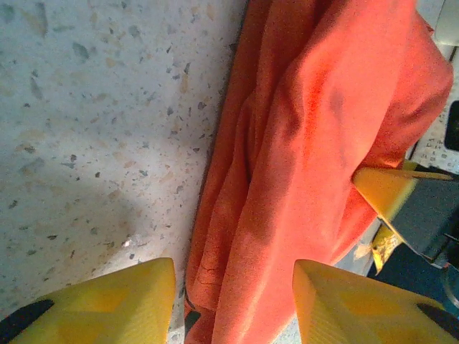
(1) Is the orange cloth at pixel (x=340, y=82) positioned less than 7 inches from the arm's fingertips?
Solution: Yes
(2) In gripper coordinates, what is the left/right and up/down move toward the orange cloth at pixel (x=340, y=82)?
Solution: Right 1.7 inches, then up 2.1 inches
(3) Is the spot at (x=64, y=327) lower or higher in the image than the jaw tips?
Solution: Lower
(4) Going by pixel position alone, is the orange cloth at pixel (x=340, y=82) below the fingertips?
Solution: No
